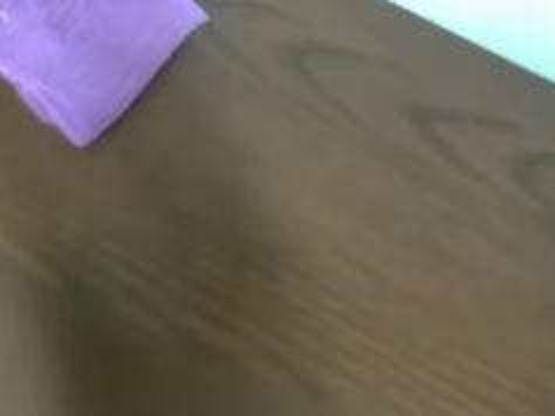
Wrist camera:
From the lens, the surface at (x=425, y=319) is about 55.3cm away.
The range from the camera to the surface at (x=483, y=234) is 60.9cm.
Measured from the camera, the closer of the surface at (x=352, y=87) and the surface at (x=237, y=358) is the surface at (x=237, y=358).
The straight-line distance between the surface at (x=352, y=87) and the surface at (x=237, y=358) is 24.4cm.
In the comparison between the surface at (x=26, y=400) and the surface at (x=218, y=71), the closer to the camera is the surface at (x=26, y=400).
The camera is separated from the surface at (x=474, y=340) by 56.5cm.
